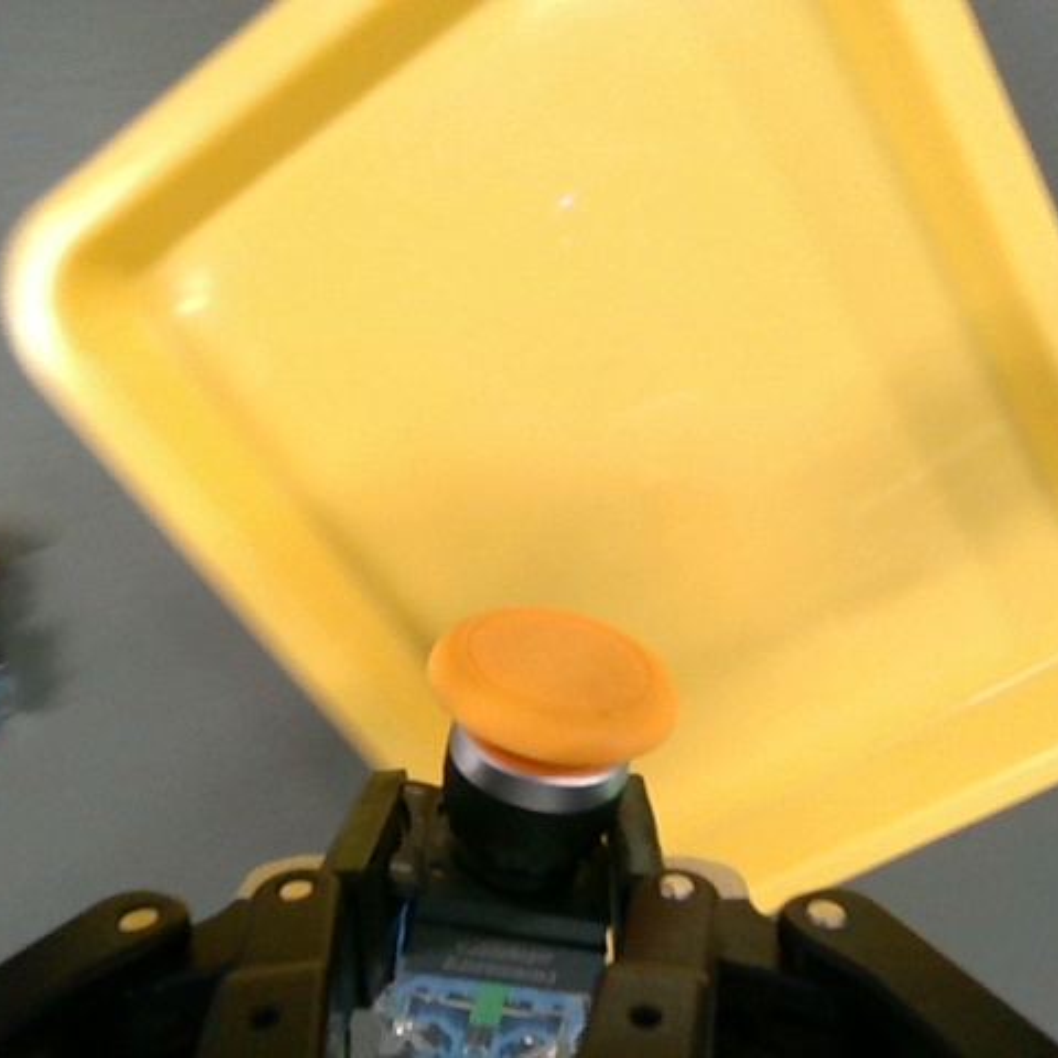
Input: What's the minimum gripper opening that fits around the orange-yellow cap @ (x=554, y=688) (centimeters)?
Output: Close to 3.9cm.
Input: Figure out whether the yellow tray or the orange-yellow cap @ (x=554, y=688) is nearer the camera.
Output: The orange-yellow cap, it seems.
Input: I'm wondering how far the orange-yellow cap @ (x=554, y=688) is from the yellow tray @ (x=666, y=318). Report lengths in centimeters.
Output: Roughly 17.0cm.
